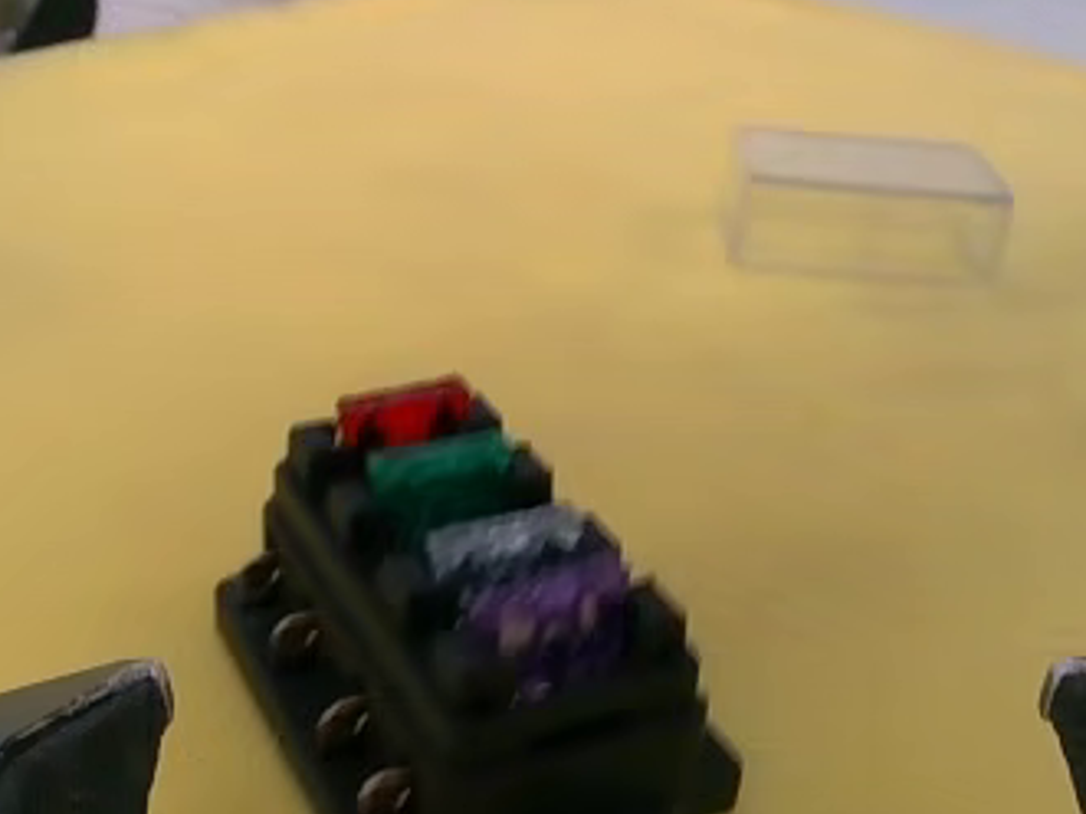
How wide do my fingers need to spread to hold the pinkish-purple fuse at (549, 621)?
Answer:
0.6 inches.
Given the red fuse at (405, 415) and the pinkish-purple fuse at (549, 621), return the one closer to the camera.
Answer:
The pinkish-purple fuse.
